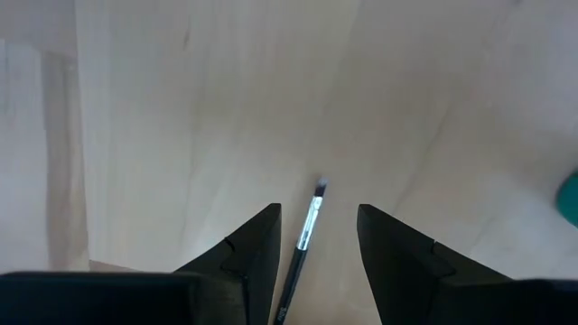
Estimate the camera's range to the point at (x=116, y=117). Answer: Roughly 4.7 in from the viewpoint.
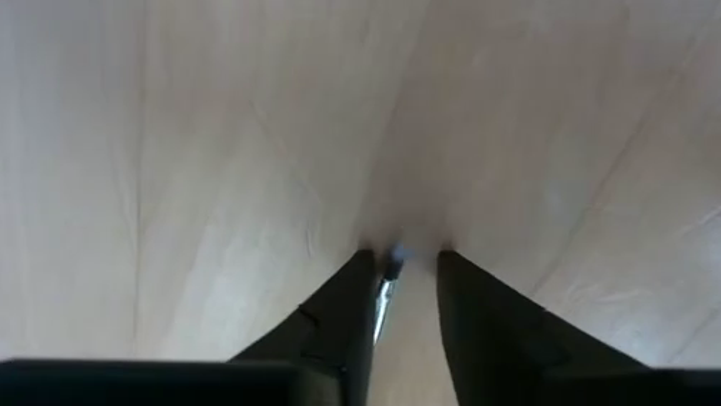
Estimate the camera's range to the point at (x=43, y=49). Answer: Roughly 3.0 in from the viewpoint.
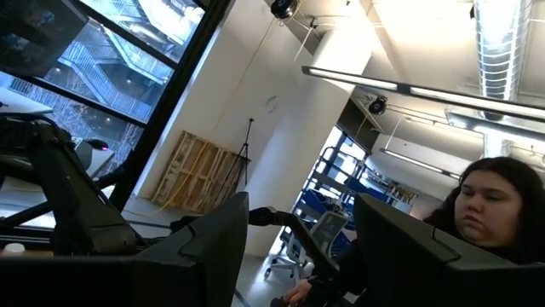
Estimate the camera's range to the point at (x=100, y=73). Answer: Roughly 114.3 in from the viewpoint.
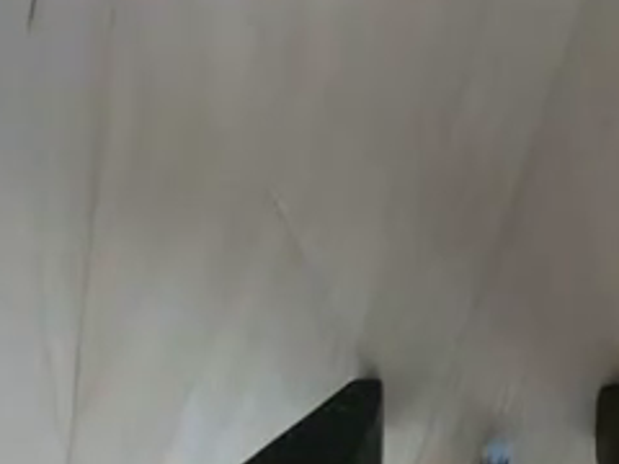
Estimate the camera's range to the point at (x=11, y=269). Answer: Roughly 4.3 in from the viewpoint.
